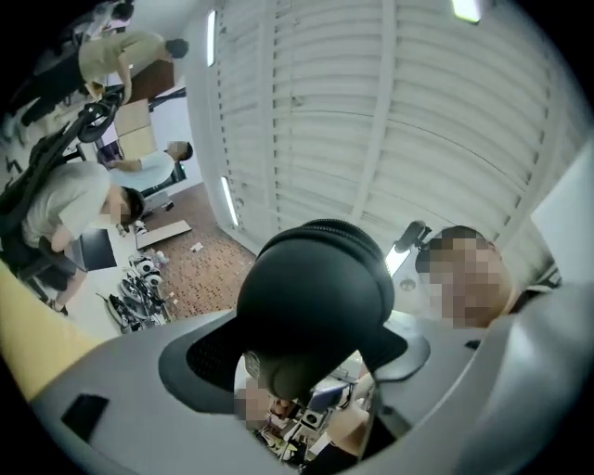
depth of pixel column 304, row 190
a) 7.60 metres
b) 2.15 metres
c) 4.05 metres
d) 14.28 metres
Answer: b
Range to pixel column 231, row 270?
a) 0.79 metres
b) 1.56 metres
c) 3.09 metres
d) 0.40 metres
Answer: c
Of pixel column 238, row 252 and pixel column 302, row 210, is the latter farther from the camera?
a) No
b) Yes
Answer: a
